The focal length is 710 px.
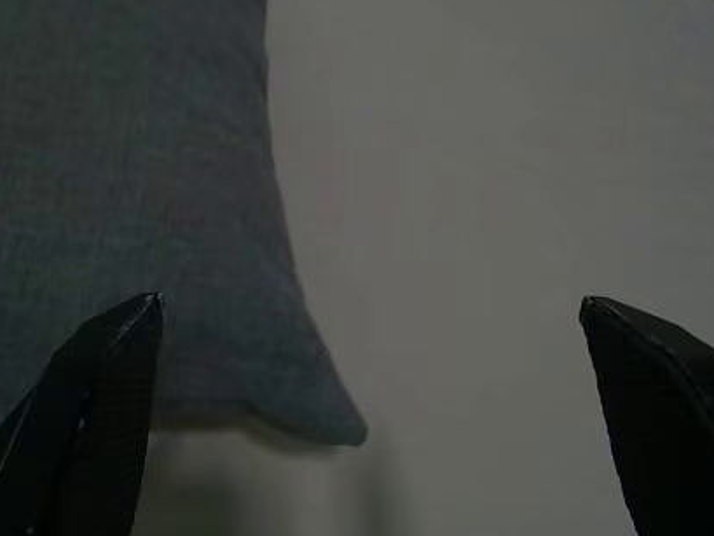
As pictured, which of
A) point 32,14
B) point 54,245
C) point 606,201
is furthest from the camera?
point 606,201

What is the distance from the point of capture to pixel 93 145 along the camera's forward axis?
199 mm

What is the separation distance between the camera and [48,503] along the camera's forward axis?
0.07m

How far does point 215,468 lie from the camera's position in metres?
0.25

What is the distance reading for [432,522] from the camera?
25.3 centimetres

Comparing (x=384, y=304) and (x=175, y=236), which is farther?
(x=384, y=304)

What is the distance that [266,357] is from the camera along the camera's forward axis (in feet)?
0.66

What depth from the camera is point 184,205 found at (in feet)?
0.65

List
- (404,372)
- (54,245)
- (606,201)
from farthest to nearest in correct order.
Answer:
(606,201)
(404,372)
(54,245)

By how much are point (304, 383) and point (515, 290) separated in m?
0.14

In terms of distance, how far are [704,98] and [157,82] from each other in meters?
0.36

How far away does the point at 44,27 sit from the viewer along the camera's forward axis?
21.7cm

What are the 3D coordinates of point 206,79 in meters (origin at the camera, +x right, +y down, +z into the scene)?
(-0.050, -0.063, 0.231)

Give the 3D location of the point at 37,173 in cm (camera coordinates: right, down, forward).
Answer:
(-8.8, -2.6, 19.0)

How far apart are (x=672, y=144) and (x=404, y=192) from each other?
0.18 meters

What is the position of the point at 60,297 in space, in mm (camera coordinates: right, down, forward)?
(-78, 8, 183)

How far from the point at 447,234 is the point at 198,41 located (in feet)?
0.47

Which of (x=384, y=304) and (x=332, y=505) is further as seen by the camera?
(x=384, y=304)

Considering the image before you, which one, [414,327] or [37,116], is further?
[414,327]

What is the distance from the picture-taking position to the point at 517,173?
36.1 centimetres

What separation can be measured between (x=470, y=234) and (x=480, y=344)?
5.7 cm

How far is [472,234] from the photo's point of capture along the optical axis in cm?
32.9

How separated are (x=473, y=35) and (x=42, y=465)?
1.301 feet
